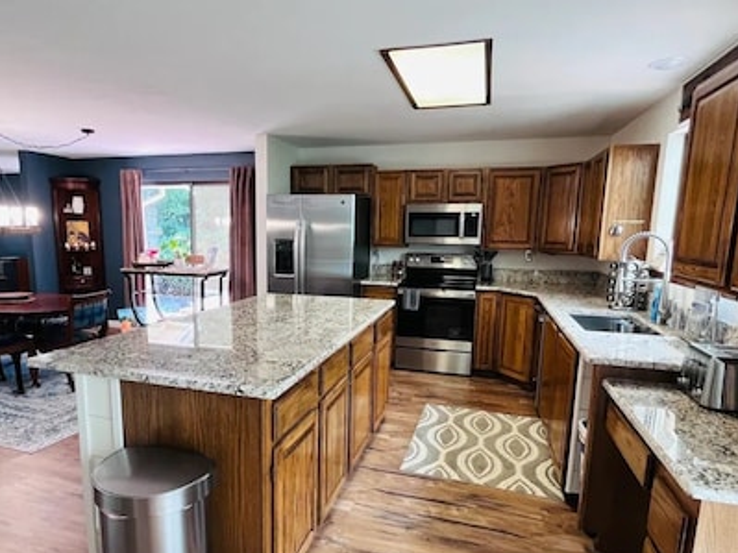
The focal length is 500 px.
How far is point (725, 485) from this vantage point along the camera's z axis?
1.33 meters

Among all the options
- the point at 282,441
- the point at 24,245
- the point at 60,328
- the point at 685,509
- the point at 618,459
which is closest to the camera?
the point at 685,509

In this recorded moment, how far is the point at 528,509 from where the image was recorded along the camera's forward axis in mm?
2711

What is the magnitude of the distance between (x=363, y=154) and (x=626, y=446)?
14.8ft

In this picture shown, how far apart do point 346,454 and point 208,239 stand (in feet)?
16.4

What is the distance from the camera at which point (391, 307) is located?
3461 mm

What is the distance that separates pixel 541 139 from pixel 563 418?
11.2 ft

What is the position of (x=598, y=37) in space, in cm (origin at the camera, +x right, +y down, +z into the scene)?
(109, -114, 261)

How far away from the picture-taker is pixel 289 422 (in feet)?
6.18

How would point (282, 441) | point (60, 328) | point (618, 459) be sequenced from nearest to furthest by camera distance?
point (282, 441)
point (618, 459)
point (60, 328)

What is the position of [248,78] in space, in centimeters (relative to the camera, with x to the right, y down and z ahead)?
(-79, -125, 320)

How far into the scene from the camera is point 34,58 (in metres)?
2.71

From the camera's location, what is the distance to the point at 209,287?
7.09 meters

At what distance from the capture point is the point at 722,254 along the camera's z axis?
74.2 inches

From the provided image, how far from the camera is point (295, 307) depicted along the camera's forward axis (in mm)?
3289

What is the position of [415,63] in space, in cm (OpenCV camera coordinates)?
(26, -128, 315)

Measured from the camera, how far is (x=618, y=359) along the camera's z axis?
7.42 ft

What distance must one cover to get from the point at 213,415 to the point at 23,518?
5.17ft

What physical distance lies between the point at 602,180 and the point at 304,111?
94.1 inches

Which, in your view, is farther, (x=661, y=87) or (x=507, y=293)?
(x=507, y=293)

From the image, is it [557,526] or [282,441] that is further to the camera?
[557,526]

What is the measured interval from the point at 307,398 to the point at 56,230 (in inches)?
250

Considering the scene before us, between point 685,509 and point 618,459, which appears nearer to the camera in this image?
point 685,509
